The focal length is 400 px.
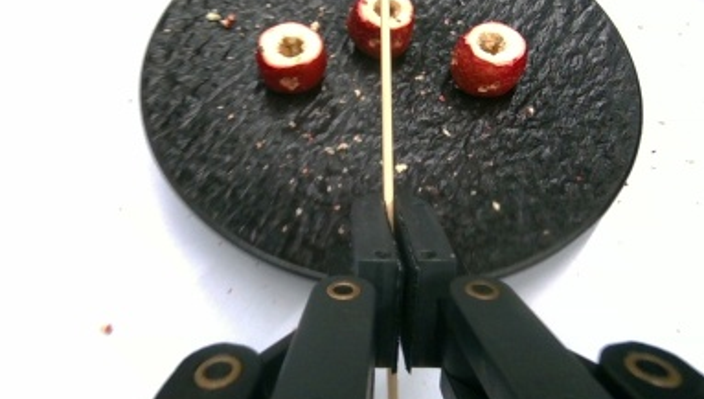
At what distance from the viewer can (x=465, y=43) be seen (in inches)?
6.57

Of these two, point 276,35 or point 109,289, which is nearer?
point 109,289

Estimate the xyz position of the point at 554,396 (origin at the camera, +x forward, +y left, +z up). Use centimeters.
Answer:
(4.8, -2.5, -2.4)

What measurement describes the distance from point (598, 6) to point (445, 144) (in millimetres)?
104

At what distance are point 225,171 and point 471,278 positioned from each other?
0.104m

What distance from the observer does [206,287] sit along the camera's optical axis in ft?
0.479

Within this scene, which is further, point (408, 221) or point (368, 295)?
point (408, 221)

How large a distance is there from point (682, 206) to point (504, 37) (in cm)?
10.2

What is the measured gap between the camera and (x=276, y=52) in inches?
6.44

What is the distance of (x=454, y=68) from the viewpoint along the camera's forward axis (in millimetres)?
173

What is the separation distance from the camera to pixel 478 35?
0.558ft

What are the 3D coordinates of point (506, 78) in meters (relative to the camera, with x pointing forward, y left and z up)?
(0.166, -0.064, 0.050)

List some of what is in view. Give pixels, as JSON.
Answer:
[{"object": "skewer", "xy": [388, 122]}]

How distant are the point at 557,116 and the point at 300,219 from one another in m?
0.116

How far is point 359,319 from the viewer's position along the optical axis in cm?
6.4

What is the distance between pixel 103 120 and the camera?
7.06 inches

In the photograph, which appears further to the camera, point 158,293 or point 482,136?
point 482,136

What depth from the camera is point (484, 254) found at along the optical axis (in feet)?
0.435
